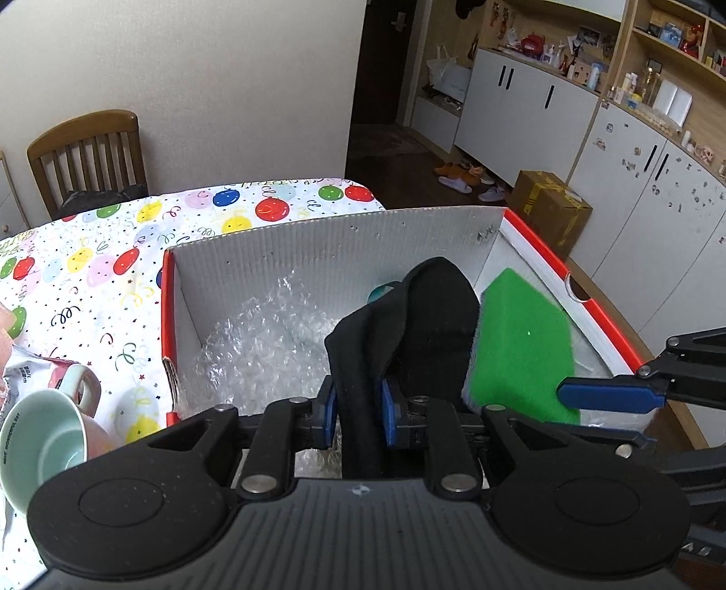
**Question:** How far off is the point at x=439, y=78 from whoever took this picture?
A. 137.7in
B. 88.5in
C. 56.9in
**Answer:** B

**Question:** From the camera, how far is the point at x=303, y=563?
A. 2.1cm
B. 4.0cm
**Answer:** B

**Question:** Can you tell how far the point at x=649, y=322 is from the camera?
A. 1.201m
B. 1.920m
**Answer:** A

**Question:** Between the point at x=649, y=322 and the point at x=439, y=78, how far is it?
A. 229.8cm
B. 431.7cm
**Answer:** A

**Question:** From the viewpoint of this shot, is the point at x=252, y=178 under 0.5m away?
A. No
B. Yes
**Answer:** A

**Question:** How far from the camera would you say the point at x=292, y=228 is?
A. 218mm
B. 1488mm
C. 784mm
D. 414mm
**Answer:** A

